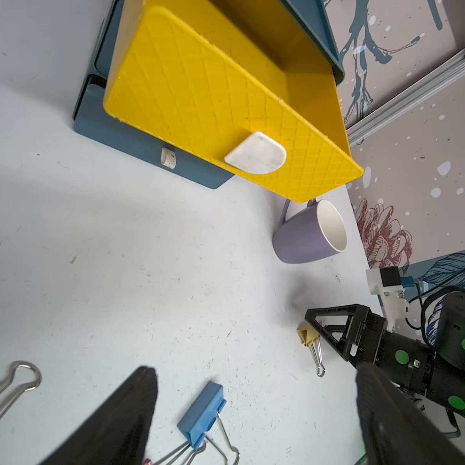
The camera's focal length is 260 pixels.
Question: As viewed from the wrist camera, by how much is the blue clip @ (196, 423) above or below the gripper's line (inches)? Reply in plain English.
Answer: 7.2 inches down.

Question: What lateral offset do the fingertips have to make up to be aligned with the blue clip @ (196, 423) (inches)? Reply in plain English.
Answer: Estimate: 2.3 inches left.

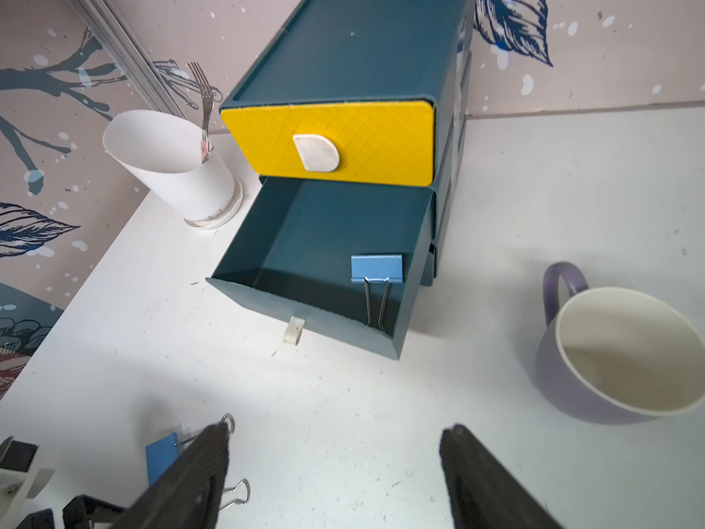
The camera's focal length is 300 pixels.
Question: What lateral offset do the fingertips have to make up to be aligned with the bottom drawer @ (311, 221) (inches)? Reply in plain English.
Answer: Estimate: 1.1 inches left.

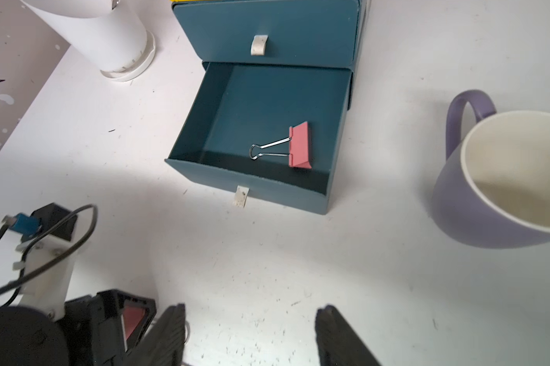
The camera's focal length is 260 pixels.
Question: What lateral offset do the fingertips have to make up to be aligned with the bottom drawer @ (253, 101) (inches)? Reply in plain English.
Answer: Estimate: 0.2 inches right.

